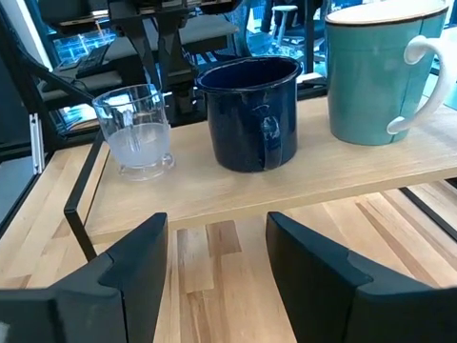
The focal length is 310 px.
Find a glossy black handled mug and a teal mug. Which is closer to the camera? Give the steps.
Glossy black handled mug: at (244, 131), depth ≈ 28.2 cm
Teal mug: at (386, 43), depth ≈ 25.0 cm
Depths: 25.0 < 28.2
Closer: teal mug
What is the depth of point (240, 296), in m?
0.367
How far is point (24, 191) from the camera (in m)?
0.676
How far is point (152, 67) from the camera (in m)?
0.323
